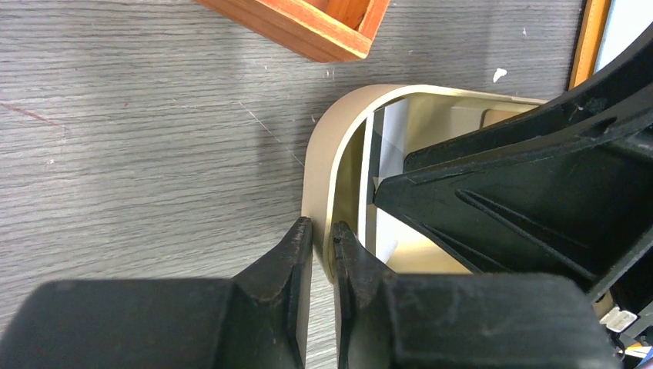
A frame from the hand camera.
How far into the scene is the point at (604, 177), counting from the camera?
Approximately 9.9cm.

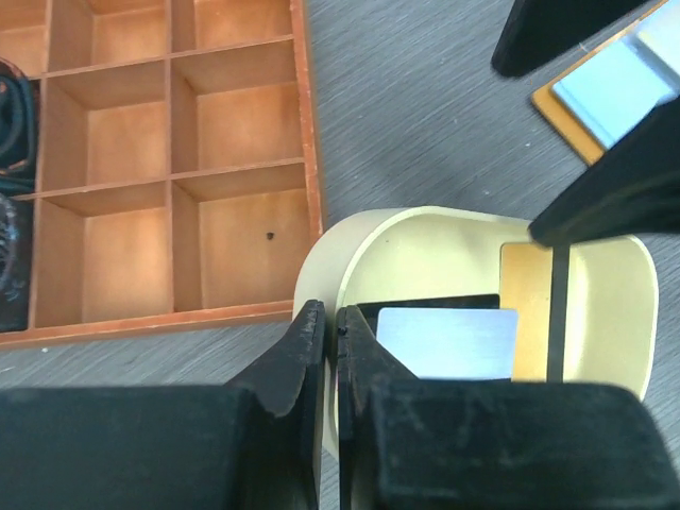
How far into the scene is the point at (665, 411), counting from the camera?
Approximately 26.8cm.

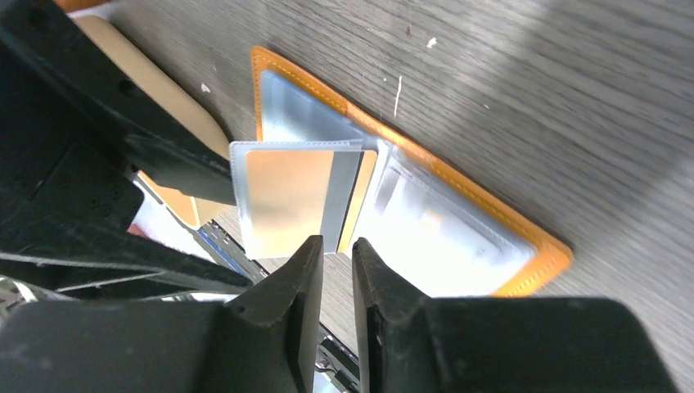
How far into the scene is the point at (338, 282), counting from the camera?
Approximately 26.3cm.

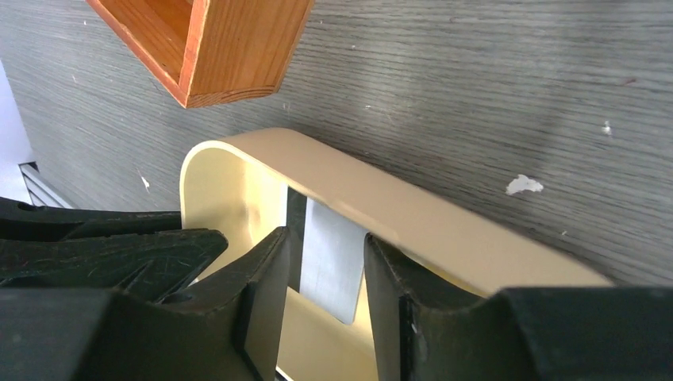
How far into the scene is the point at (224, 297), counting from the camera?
Approximately 7.5cm.

